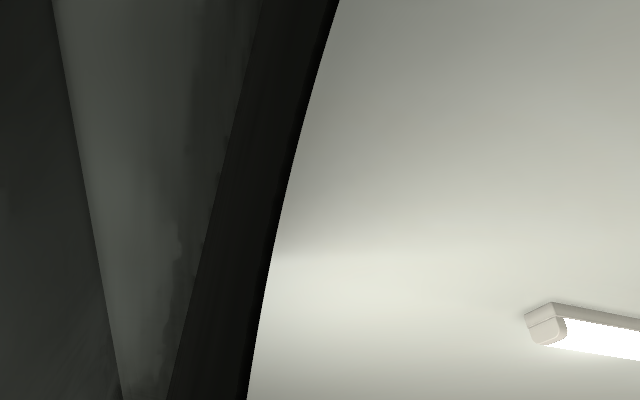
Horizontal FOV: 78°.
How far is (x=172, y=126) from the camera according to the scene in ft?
1.372

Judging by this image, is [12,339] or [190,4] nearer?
[190,4]

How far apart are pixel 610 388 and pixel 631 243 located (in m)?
1.015

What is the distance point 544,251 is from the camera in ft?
1.992

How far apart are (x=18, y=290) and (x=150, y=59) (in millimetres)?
256

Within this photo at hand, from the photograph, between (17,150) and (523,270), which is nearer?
(17,150)

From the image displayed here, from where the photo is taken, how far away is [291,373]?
1204 mm

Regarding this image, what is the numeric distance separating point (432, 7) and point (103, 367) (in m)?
1.040

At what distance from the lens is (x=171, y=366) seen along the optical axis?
1166 millimetres

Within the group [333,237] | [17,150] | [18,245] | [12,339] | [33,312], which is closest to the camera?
[17,150]

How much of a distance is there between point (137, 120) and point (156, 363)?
0.964 m

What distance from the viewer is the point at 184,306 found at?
2.640ft

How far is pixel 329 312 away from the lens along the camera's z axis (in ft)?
2.675

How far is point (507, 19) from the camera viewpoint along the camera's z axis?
320 mm

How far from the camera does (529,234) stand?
1.871 feet

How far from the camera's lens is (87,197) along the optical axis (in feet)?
1.704

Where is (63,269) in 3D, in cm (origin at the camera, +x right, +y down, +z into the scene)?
(-32.3, 8.8, 49.4)

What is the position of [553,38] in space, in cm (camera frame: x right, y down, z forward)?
(19.8, -13.7, 33.2)

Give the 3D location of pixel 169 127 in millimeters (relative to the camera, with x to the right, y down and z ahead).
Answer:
(-161, -78, 419)

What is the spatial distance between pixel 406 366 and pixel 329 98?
0.965 meters

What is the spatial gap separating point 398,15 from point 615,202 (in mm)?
401

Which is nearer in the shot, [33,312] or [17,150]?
[17,150]

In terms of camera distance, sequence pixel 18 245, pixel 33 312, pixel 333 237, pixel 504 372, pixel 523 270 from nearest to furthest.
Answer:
pixel 18 245, pixel 33 312, pixel 333 237, pixel 523 270, pixel 504 372
